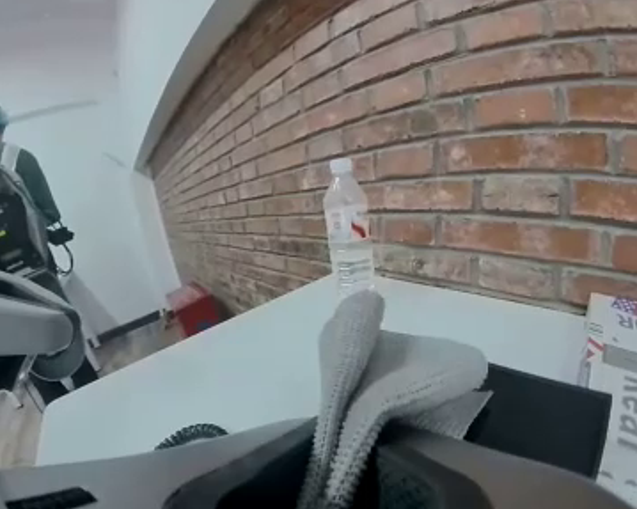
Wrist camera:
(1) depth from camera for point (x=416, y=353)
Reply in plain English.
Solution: Looks like 10 cm.
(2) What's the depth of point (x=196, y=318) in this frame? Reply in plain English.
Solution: The depth is 126 cm.
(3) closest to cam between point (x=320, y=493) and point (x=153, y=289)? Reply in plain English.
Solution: Looks like point (x=320, y=493).
